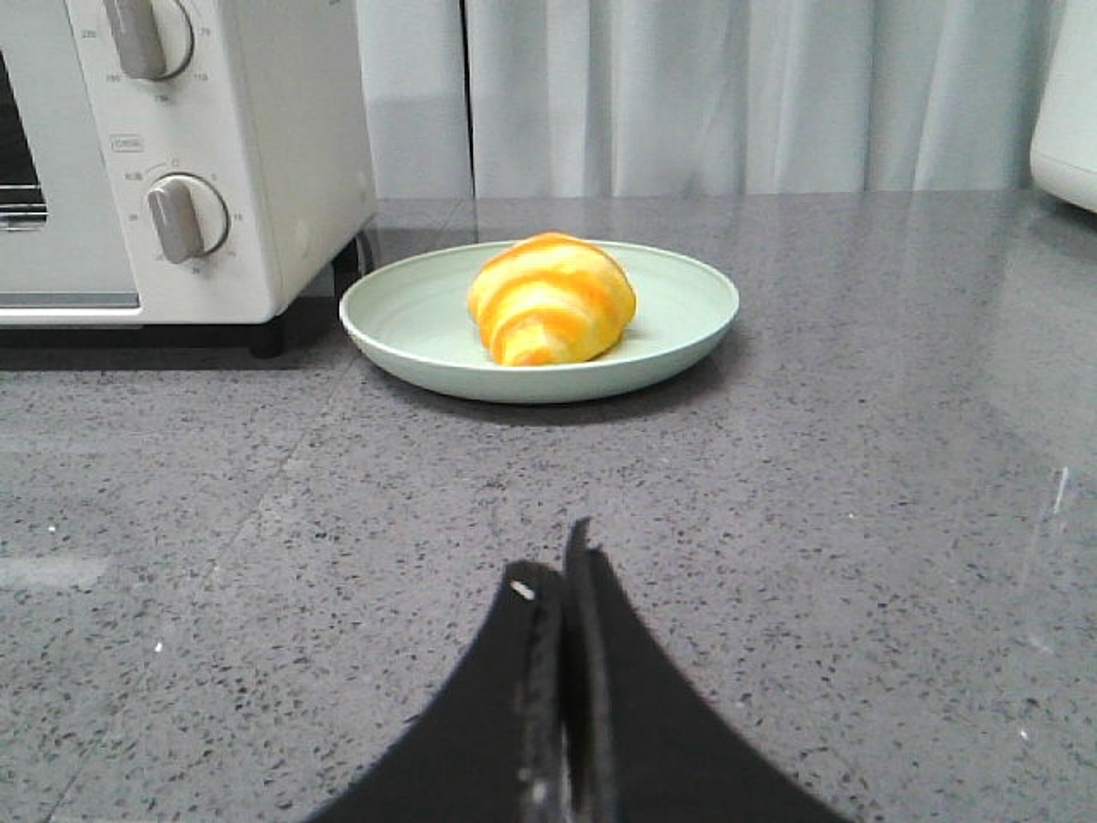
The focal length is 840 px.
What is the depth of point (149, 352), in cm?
43.6
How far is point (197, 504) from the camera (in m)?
0.30
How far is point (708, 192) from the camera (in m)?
0.73
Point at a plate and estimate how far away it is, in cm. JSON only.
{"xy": [405, 316], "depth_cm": 45.2}
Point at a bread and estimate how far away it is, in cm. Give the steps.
Location: (551, 300)
Edges: (481, 331), (622, 272)
Size in pixels = √((622 − 481)² + (331 − 272)²) = 153 px
Real size ≈ 7.4 cm
Distance from the camera = focal length × real size ÷ size in pixels = 840 × 7.4 ÷ 153 = 40.6 cm
